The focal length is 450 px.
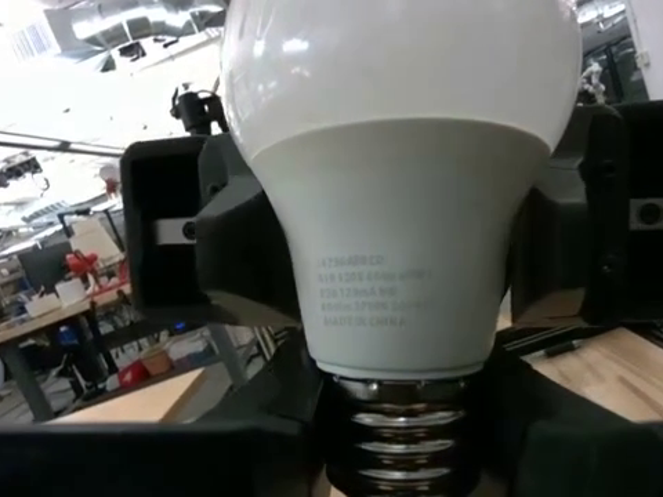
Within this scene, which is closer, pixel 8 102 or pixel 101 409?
pixel 101 409

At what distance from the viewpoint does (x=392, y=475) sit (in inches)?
2.81

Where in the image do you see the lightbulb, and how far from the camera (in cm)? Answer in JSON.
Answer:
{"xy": [402, 195], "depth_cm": 7.0}

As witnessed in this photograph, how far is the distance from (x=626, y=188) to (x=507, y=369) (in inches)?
3.08

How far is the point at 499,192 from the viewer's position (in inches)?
2.91

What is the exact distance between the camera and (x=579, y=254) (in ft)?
0.213

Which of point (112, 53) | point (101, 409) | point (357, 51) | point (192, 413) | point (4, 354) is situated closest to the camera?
point (357, 51)

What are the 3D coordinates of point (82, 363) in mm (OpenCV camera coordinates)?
(-1709, 792, 3088)

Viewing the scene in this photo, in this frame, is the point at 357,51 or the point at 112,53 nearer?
the point at 357,51

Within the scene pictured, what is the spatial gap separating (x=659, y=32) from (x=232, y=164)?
4.311 meters

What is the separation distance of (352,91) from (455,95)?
16mm

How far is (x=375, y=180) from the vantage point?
7.0cm

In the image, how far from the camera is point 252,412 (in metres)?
0.059

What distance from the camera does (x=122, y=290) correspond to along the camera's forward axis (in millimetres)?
2357

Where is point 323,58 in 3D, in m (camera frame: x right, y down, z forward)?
(-0.001, -0.029, 0.069)

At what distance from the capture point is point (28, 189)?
3783mm

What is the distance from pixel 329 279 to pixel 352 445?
28mm

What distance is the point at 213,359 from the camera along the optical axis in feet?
8.531
